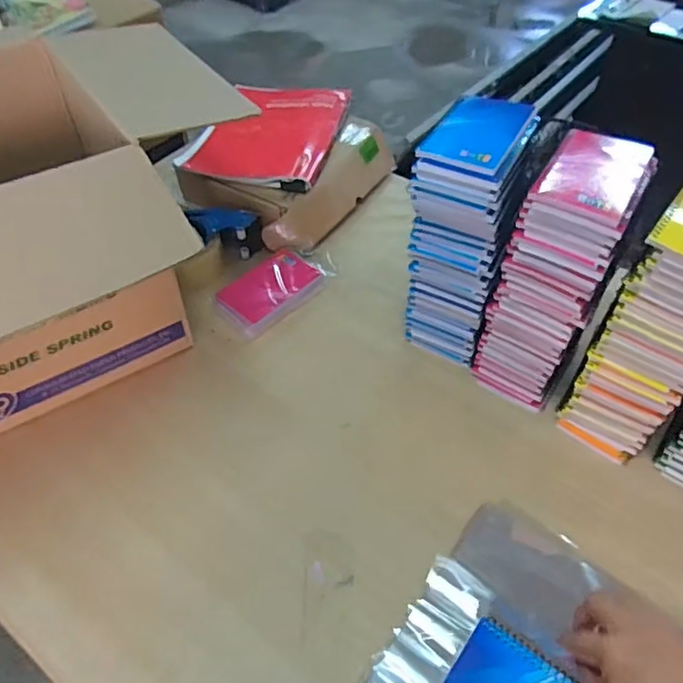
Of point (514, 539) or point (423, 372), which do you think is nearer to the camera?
point (514, 539)

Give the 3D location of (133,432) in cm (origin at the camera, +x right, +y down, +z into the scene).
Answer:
(-25.2, 11.0, 71.4)

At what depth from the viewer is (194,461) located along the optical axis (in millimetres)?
682

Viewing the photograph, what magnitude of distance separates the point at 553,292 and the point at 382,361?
24.6 cm

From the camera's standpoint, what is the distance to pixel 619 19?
190.1 centimetres

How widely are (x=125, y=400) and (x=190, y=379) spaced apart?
0.270 ft

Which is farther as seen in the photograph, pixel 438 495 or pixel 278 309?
pixel 278 309

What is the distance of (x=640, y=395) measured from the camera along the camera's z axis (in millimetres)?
605

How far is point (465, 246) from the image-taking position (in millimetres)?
637

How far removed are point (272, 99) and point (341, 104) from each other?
0.123 m

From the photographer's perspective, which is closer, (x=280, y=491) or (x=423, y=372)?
(x=280, y=491)

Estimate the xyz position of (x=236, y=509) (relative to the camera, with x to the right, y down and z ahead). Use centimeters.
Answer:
(-11.1, 17.9, 62.6)

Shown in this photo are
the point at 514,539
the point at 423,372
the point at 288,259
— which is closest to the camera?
the point at 514,539

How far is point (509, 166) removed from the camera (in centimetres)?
57.0

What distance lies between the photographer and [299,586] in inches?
22.57

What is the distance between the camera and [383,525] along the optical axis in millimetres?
618

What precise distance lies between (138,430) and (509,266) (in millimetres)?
472

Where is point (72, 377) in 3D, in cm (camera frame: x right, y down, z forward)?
(-32.4, 4.3, 70.8)

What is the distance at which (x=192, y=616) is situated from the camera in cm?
55.2

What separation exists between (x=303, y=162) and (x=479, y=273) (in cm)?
39.1

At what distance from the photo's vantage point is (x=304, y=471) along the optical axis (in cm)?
65.7

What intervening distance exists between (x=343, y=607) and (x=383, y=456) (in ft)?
0.562

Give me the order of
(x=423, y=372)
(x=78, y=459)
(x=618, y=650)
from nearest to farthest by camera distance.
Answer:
(x=618, y=650) < (x=78, y=459) < (x=423, y=372)
